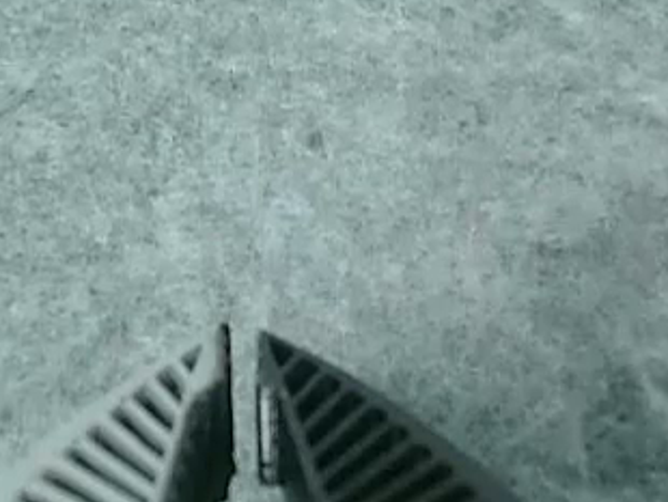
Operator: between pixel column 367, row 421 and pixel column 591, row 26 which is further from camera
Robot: Pixel column 591, row 26.
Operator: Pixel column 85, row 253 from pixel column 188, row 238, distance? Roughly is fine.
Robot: 20 millimeters.
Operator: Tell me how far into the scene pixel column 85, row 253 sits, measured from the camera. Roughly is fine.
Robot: 191 millimeters.
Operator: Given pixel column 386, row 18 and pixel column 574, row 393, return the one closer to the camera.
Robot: Pixel column 574, row 393.
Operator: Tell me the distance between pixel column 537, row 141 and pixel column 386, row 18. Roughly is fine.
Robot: 45 millimeters.
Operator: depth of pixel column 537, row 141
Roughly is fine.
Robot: 206 millimeters.
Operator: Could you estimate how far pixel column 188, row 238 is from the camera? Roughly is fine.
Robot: 193 millimeters.
